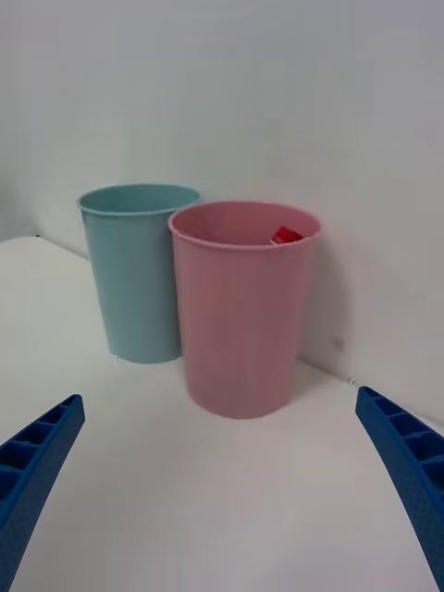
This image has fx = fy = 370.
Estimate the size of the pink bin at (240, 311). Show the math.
Physical size ≈ 26.5 cm
Edge pixels: (236, 417), (245, 202)
Apparent size = √((245 − 236)² + (417 − 202)²) = 215 px
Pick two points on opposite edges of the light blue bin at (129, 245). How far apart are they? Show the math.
Physical size ≈ 26.3 cm
Edge pixels: (138, 185), (138, 362)
Apparent size = 362 − 185 = 177 px
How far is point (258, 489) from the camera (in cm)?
35.6
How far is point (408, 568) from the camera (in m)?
0.297
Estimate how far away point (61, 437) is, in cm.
11.7
